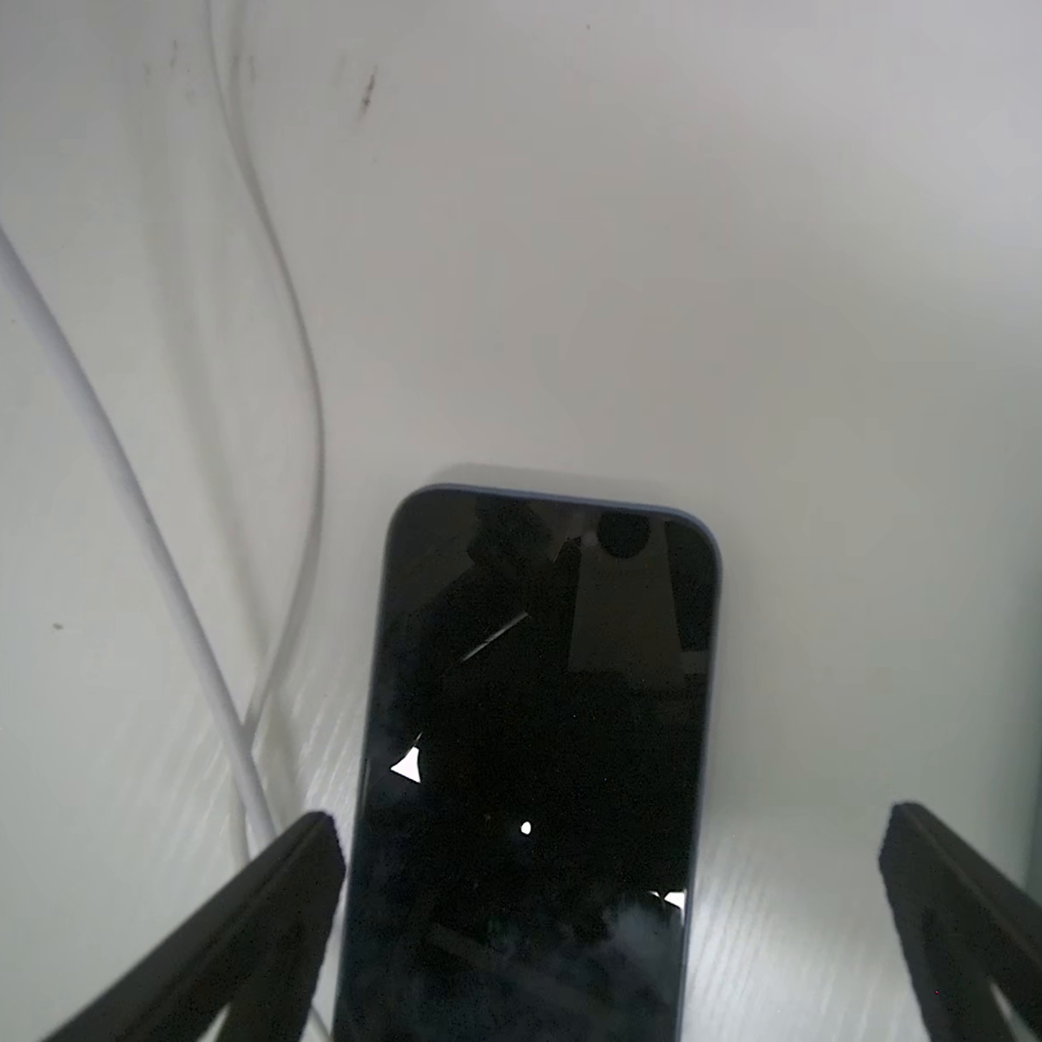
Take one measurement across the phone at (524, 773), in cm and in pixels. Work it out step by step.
Physical size ≈ 7.2 cm
Opposite edges: (361, 759), (700, 789)
Apparent size = √((700 - 361)² + (789 - 759)²) = 340 px
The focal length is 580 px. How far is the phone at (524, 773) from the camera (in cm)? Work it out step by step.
Depth = focal length × physical size / apparent size = 580 × 7.2 / 340 = 12.3 cm
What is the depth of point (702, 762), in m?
0.12
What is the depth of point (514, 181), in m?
0.14
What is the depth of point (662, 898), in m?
0.12
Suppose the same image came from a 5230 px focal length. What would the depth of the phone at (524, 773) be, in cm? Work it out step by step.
Depth = focal length × physical size / apparent size = 5230 × 7.2 / 340 = 110.8 cm
